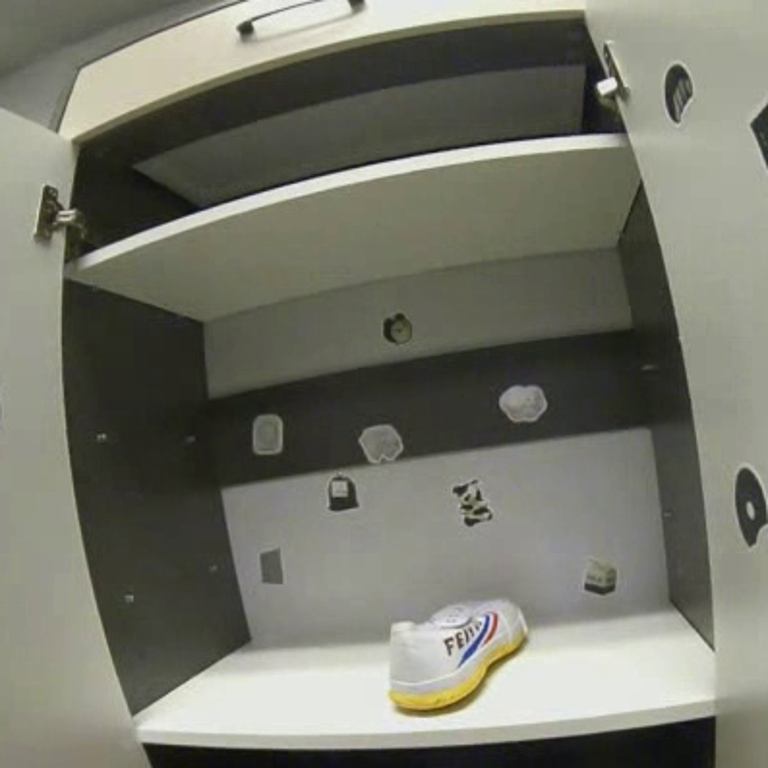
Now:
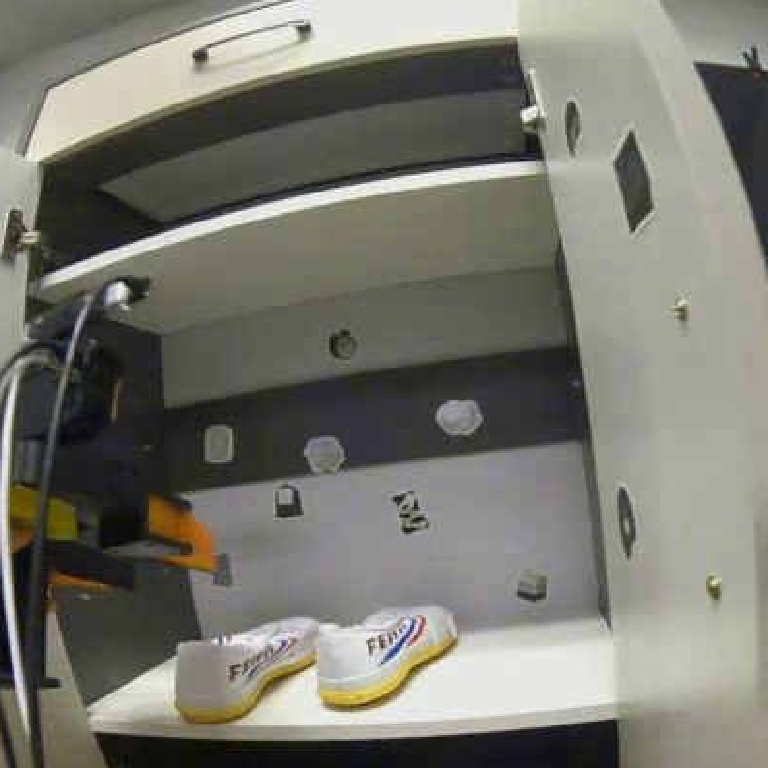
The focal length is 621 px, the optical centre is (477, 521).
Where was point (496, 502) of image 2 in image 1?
[562, 491]
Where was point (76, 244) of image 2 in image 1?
[111, 225]
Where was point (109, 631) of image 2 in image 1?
[154, 633]
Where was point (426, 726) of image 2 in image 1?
[505, 730]
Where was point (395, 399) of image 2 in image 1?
[455, 385]
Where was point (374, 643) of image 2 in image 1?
[451, 642]
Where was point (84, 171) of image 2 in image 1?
[118, 149]
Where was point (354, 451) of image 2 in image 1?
[413, 440]
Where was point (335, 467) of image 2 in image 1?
[392, 456]
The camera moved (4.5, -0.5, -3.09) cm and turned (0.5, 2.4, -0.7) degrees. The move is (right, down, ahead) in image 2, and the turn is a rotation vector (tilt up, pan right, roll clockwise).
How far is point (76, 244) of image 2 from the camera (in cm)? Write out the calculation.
Match in image 1: (111, 225)
Lens distortion: too large to triangulate
Depth ≈ 51.6 cm
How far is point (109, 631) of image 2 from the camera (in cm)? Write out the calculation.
Match in image 1: (154, 633)
Lens distortion: too large to triangulate
Depth ≈ 57.2 cm
